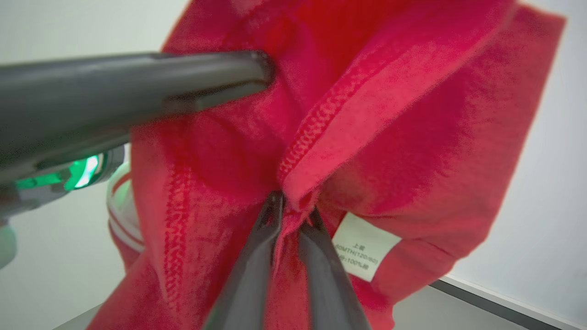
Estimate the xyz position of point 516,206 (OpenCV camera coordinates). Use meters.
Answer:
(0.540, 0.057, 0.514)

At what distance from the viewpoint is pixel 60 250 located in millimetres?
438

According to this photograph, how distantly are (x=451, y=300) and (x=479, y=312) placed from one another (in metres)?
0.07

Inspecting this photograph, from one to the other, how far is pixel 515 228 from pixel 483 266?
5.79 inches

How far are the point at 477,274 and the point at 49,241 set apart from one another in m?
1.05

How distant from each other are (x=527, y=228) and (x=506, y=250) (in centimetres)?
8.2

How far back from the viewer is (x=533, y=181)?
47.7 cm

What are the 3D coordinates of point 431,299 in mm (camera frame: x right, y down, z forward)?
(422, 351, 660)

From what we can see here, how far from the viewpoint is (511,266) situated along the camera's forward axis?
22.02 inches

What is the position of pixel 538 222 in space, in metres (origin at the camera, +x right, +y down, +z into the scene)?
(0.577, 0.093, 0.492)

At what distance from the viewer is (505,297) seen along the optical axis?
1.908 feet

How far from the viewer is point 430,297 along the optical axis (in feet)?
2.18

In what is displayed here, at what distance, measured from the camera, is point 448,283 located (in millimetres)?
679

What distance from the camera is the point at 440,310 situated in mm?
623

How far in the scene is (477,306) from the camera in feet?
2.00

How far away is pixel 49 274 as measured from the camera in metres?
0.43
